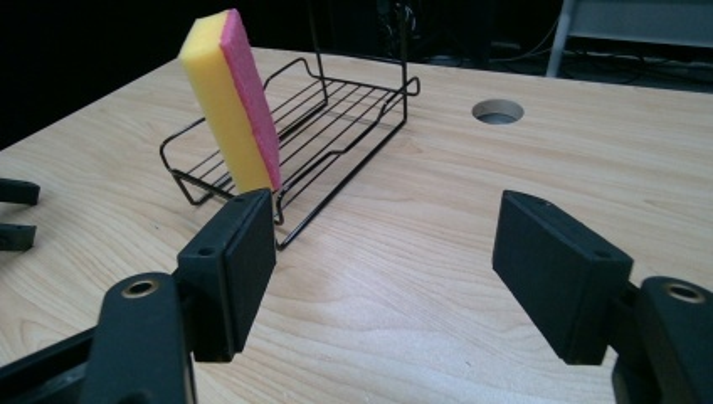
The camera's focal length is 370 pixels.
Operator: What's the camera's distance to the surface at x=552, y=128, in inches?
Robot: The depth is 13.2 inches.
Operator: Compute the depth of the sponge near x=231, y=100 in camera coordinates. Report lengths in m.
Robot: Approximately 0.218 meters.
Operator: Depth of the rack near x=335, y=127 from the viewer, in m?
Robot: Approximately 0.393 meters.
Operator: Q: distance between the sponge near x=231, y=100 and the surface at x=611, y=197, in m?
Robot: approx 0.272 meters
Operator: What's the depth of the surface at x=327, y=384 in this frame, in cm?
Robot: Its depth is about 20.1 centimeters.
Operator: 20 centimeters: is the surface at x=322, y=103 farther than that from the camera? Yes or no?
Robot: Yes
